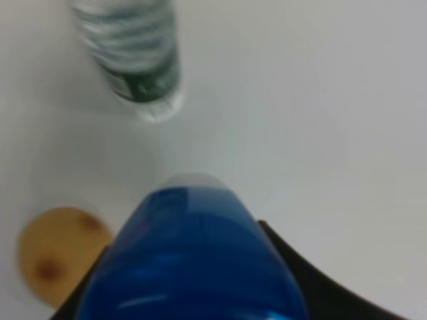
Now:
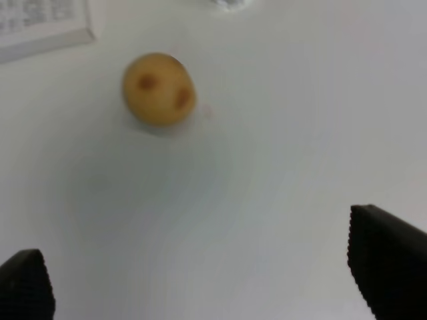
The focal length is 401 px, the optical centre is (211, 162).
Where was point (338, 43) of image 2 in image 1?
[285, 127]
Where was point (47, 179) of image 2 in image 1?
out of view
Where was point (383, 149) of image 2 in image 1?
[352, 287]
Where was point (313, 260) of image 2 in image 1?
out of view
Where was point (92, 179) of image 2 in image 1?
out of view
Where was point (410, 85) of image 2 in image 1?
[382, 186]
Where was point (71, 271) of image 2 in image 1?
out of view
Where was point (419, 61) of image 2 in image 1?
[393, 149]
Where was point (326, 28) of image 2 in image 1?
[268, 106]
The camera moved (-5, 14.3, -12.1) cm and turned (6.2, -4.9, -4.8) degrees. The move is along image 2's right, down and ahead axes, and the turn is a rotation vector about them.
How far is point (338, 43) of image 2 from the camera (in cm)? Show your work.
Same point in image 1: (285, 127)
Lens distortion: small
Without the rotation = (285, 127) rotated by (-6.2, 4.9, 4.8) degrees = (322, 178)
Shift in y = 178 − 43 = 135 px
Pixels from centre = 178 − 162 = 16 px
Depth = (focal length × move down − pixels from centre × move ahead) / shift = (401 × 14.3 − 16 × (-12.1)) / 135 = (5734.3 − (-193.6)) / 135 = 5927.9 / 135 = 43.9 cm
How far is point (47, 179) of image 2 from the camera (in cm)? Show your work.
Same point in image 1: out of view, so can't triangulate
Estimated depth ≈ 39.1 cm
